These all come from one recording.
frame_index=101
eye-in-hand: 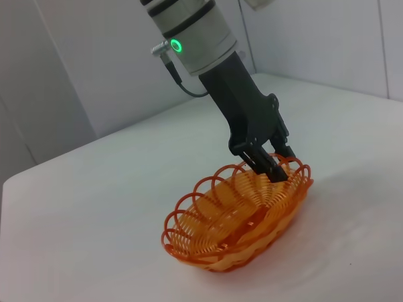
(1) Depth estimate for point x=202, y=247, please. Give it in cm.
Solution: 42.6
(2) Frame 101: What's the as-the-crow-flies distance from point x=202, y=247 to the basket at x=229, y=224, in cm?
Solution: 4.4
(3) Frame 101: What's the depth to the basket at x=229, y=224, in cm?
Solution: 45.2
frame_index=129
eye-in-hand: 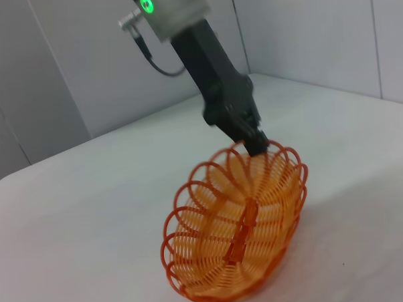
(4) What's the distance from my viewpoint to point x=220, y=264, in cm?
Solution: 38.9
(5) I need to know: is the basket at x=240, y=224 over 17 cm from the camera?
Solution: Yes
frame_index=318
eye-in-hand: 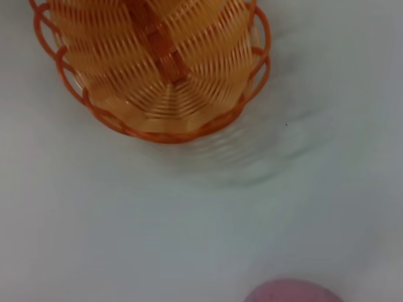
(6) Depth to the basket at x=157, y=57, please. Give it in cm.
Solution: 27.4
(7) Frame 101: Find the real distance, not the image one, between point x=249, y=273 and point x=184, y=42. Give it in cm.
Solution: 22.9
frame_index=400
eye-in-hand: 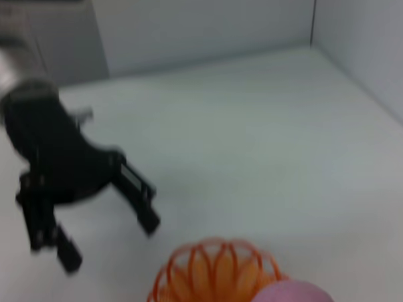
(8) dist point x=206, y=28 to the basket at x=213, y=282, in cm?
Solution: 54.9
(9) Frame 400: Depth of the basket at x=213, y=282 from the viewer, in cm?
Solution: 39.0
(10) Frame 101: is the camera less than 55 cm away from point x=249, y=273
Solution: Yes
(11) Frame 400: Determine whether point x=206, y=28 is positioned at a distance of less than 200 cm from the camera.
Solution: Yes
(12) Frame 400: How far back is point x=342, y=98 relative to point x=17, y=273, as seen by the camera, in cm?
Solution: 24.3
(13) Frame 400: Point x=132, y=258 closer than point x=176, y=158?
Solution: Yes
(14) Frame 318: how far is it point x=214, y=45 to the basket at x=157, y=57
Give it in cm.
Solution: 4.0
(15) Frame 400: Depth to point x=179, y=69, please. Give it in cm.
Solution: 83.0
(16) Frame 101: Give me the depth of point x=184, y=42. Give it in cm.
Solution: 38.7
